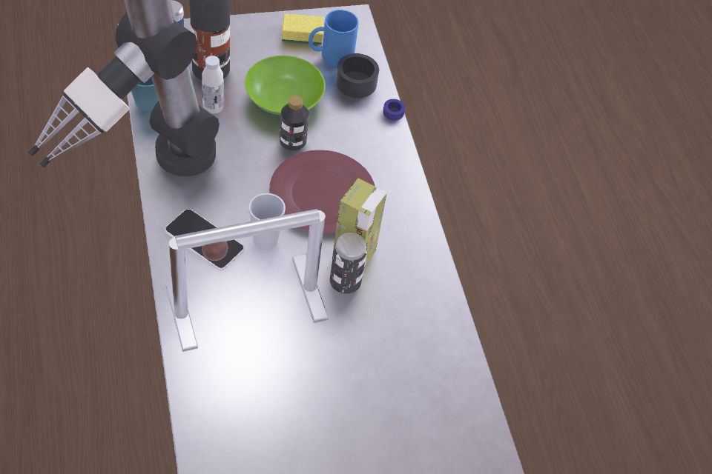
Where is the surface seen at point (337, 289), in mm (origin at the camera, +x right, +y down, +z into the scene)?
(-38, 105, 2150)

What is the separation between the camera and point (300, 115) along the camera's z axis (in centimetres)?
230.2

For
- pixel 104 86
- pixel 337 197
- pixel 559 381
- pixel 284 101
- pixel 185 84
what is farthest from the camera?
pixel 559 381

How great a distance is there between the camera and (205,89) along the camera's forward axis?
2360 millimetres

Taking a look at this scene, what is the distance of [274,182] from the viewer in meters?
2.30

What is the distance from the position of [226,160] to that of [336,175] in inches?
9.55

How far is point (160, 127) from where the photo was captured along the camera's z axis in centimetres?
223.2

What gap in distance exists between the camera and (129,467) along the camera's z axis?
2839 millimetres

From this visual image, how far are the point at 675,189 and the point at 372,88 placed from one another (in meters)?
1.54

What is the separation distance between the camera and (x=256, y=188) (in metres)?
2.30

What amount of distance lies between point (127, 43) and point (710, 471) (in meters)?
2.04

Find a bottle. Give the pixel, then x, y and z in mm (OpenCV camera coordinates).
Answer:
[294, 124], at (-134, -243, 2307)

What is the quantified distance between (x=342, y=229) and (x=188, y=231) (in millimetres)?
332

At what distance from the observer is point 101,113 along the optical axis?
1898 millimetres

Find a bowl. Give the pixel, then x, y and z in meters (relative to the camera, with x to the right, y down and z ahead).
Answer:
(283,82), at (-0.169, -0.361, 2.490)

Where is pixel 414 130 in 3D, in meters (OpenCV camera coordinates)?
(0.202, -0.365, 3.659)

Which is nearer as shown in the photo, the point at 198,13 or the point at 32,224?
the point at 198,13

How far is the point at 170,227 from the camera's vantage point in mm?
2207

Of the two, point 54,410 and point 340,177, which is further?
point 54,410
